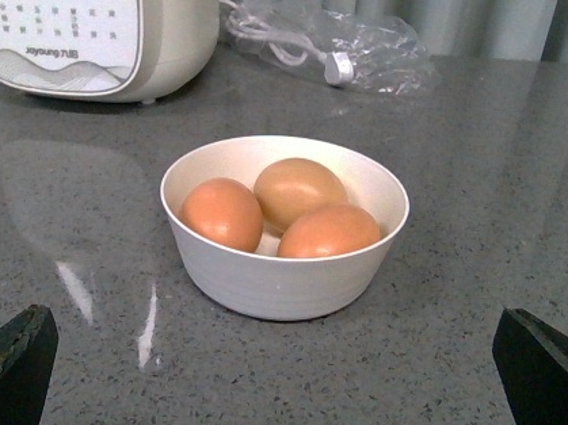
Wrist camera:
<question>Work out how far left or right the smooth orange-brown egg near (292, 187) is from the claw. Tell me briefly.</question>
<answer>That's 28 millimetres right.</answer>
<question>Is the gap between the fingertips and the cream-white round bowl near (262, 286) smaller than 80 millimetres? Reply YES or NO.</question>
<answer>NO</answer>
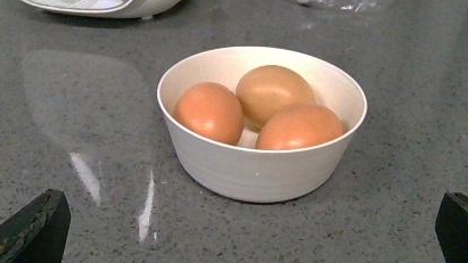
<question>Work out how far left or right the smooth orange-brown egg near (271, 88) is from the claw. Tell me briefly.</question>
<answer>That's 30 millimetres right.</answer>
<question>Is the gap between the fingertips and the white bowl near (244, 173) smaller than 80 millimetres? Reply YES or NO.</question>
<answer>NO</answer>
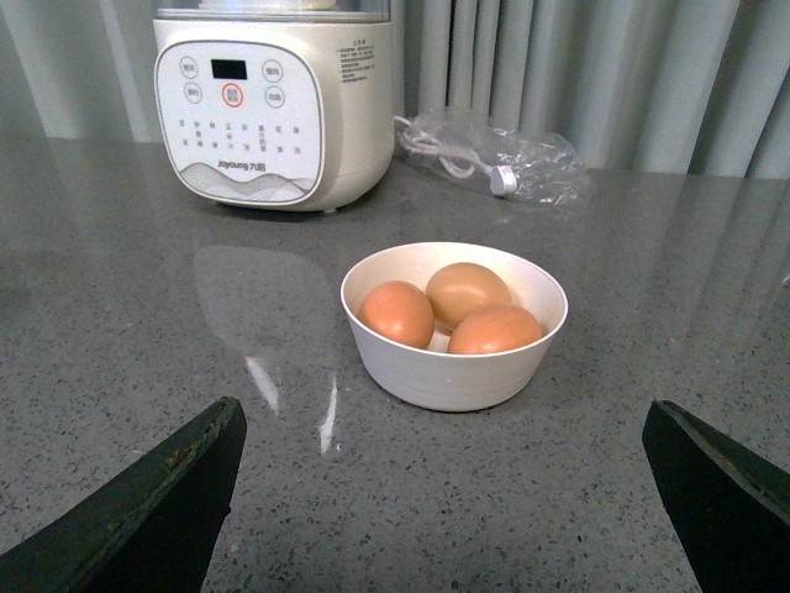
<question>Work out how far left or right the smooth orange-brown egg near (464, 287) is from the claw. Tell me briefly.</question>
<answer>That's 31 millimetres right.</answer>
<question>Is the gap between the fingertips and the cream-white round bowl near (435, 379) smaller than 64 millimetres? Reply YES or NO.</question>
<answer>NO</answer>
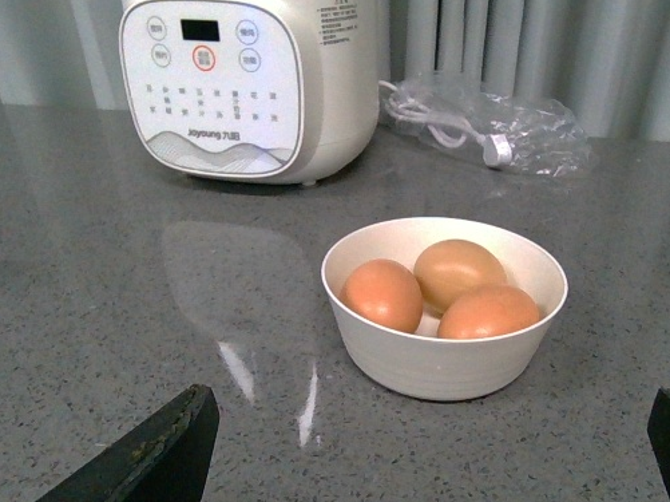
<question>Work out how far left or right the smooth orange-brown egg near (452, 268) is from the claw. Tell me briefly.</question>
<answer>That's 29 millimetres right.</answer>
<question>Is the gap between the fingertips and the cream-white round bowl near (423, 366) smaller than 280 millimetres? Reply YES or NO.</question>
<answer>YES</answer>
